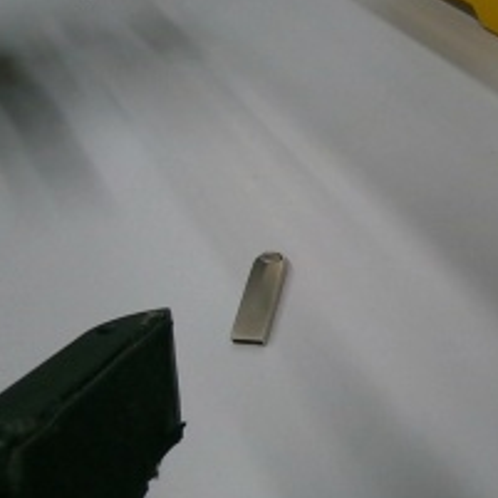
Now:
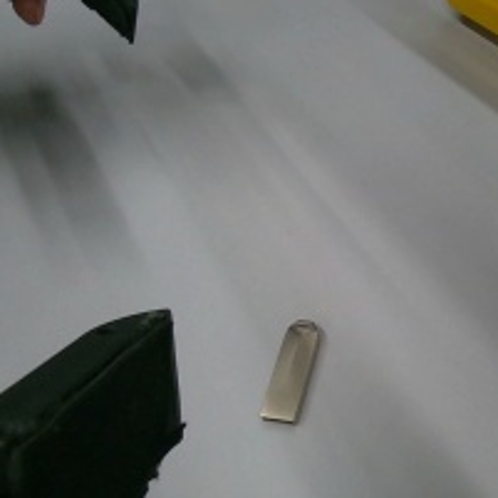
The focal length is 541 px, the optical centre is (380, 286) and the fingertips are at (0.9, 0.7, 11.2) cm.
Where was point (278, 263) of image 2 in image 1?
[245, 204]
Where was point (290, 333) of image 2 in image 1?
[257, 264]
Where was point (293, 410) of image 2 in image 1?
[262, 331]
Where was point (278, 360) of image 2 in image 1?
[246, 289]
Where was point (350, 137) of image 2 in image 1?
[312, 91]
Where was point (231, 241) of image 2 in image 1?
[199, 188]
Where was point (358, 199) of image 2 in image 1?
[320, 145]
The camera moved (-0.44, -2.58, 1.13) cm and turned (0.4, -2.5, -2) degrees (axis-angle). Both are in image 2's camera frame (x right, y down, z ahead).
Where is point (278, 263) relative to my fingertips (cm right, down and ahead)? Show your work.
Match in image 1: (245, 204)
Lens distortion: small
With the camera's turn undone = (245, 204) rotated by (-0.4, 2.5, 2) degrees = (273, 204)
Disparity in y = 204 - 263 = -59 px
Pixels from centre = 204 - 286 = -82 px
Depth = (focal length * move down - pixels from centre * move ahead) / disparity = (541 * (-2.58) - (-82) * 1.13) / (-59) = (-1395.78 - (-92.66)) / (-59) = -1303.12 / (-59) = 22.1 cm
Right of the camera = (x - centre x) * depth / focal length = (278 - 380) * 22.1 / 541 = -4.2 cm
Down from the camera = (y - centre y) * depth / focal length = (263 - 286) * 22.1 / 541 = -0.9 cm
Offset = (right, down, depth) - fingertips = (-4.2, -0.9, 22.1) - (0.9, 0.7, 11.2) = (-5.1, -1.6, 10.9) cm
Between the fingers? no
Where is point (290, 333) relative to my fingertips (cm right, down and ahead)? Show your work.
Match in image 1: (257, 264)
Lens distortion: small
With the camera's turn undone = (257, 264) rotated by (-0.4, 2.5, 2) degrees = (282, 264)
Disparity in y = 264 - 333 = -69 px
Pixels from centre = 264 - 286 = -22 px
Depth = (focal length * move down - pixels from centre * move ahead) / disparity = (541 * (-2.58) - (-22) * 1.13) / (-69) = (-1395.78 - (-24.86)) / (-69) = -1370.92 / (-69) = 19.9 cm
Right of the camera = (x - centre x) * depth / focal length = (290 - 380) * 19.9 / 541 = -3.3 cm
Down from the camera = (y - centre y) * depth / focal length = (333 - 286) * 19.9 / 541 = 1.7 cm
Offset = (right, down, depth) - fingertips = (-3.3, 1.7, 19.9) - (0.9, 0.7, 11.2) = (-4.2, 1.0, 8.7) cm
Between the fingers? no
